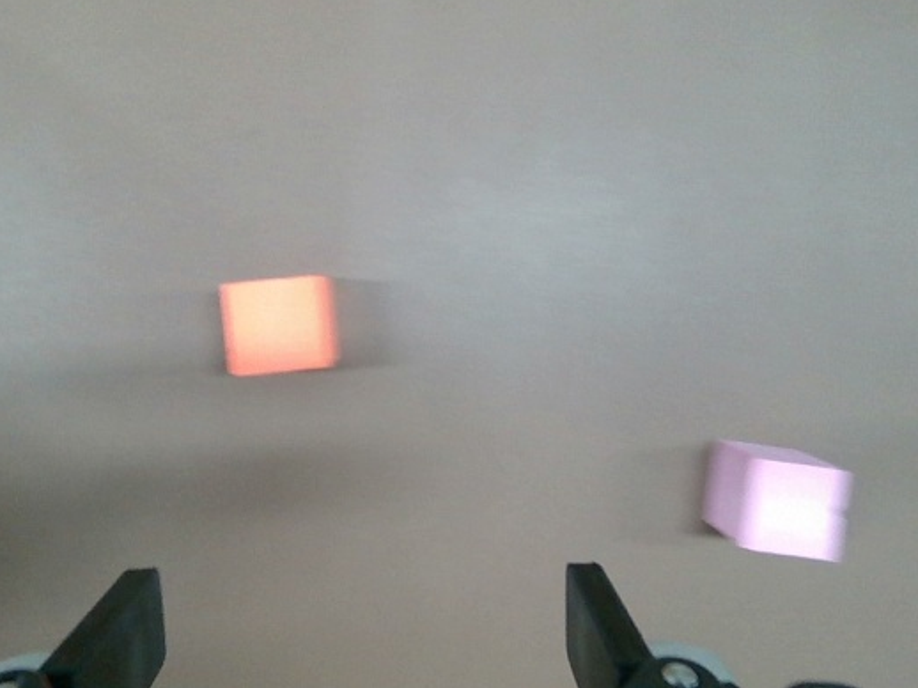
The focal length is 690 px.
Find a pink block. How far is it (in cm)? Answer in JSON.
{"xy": [775, 499], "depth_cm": 44.6}
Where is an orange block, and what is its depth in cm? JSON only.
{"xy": [279, 321], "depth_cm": 43.9}
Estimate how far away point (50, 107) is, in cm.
48.9
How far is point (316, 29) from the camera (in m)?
0.487
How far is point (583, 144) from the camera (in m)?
0.492
